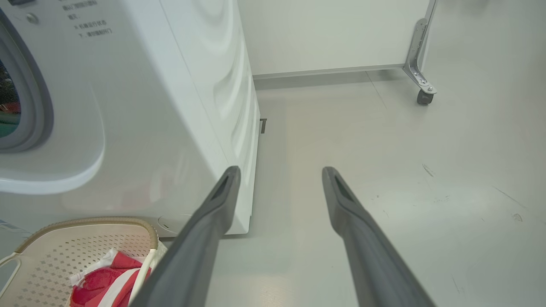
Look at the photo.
Comparing the spot at (364, 50) with the spot at (205, 59), the object at greater depth is the spot at (364, 50).
The distance from the camera to the spot at (321, 275) comes out to three hundred ninety-five millimetres.
Of the spot at (252, 277) and the caster wheel seen at (423, 97), the one nearer the lens is the spot at (252, 277).
In camera coordinates, the spot at (134, 106) has a depth of two hundred three millimetres.
The spot at (178, 58) is at a depth of two hundred eight millimetres.
The distance between the lens and the spot at (460, 46) is one thousand millimetres.
